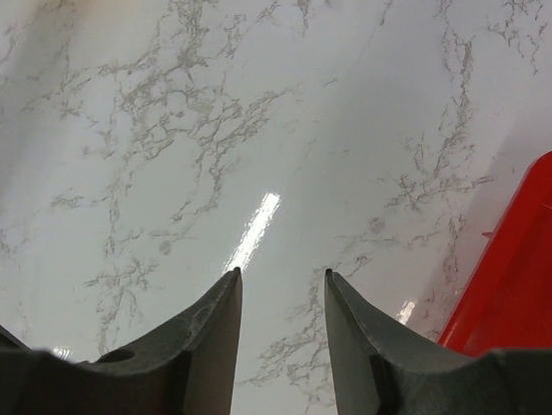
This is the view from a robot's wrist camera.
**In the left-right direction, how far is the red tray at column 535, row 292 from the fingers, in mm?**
187 millimeters right, more or less.

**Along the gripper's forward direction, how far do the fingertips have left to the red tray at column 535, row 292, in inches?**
2.6 inches more.

